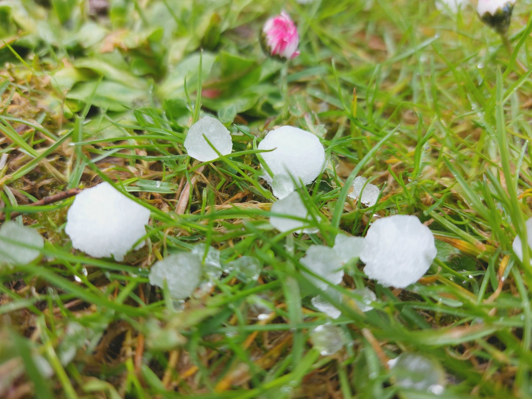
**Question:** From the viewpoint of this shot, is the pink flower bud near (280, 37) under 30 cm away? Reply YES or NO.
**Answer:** YES

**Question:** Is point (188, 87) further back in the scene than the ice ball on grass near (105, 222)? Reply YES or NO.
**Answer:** YES

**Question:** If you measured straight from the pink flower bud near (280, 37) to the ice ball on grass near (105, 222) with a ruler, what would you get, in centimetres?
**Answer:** 5.9

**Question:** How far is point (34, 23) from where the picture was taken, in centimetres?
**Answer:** 11.7

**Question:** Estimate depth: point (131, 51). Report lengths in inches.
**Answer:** 4.5

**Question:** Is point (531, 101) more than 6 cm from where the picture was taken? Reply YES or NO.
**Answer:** YES

